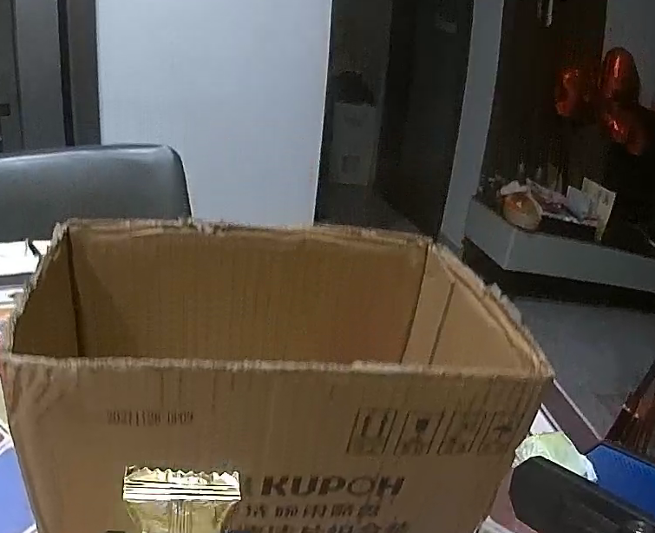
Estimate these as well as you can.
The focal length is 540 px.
From the viewpoint of this photo, point (540, 228) is 2.3 m away.
Comparing point (168, 129) with point (185, 480), the nearer to the camera is point (185, 480).
The distance between the lens and point (444, 442) is 0.2 m.
